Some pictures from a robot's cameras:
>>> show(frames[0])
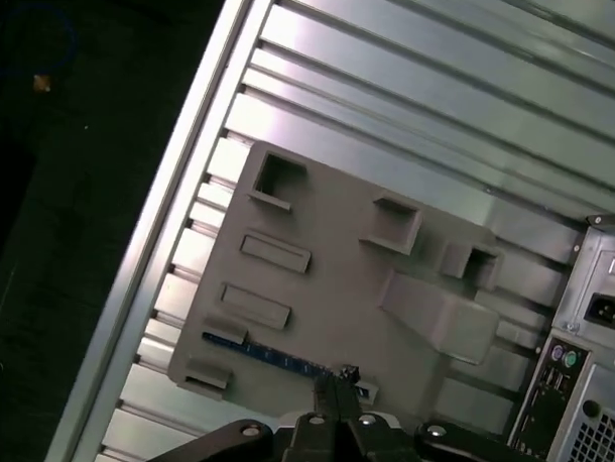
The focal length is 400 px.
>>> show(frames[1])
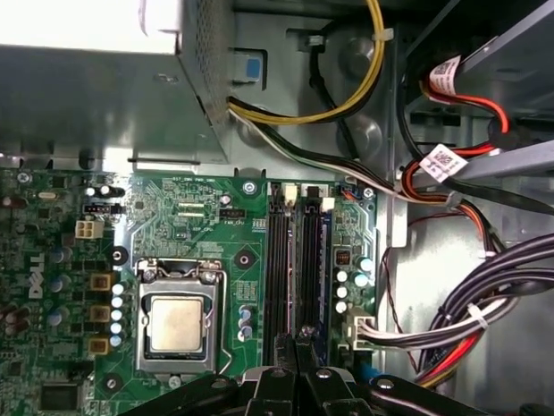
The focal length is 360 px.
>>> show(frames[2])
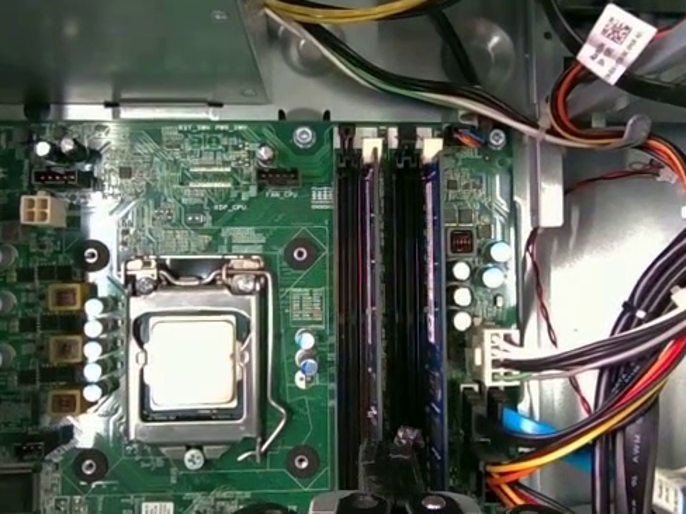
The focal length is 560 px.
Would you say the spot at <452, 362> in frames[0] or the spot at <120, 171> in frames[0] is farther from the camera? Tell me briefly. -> Looks like the spot at <120, 171> in frames[0].
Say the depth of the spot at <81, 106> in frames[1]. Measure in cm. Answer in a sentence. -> Its depth is about 11.1cm.
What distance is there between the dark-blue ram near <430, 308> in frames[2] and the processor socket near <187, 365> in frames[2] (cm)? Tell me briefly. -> Roughly 8.7cm.
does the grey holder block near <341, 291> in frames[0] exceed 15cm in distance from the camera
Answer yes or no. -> Yes.
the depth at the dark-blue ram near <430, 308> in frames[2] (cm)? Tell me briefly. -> Roughly 18.9cm from the viewpoint.
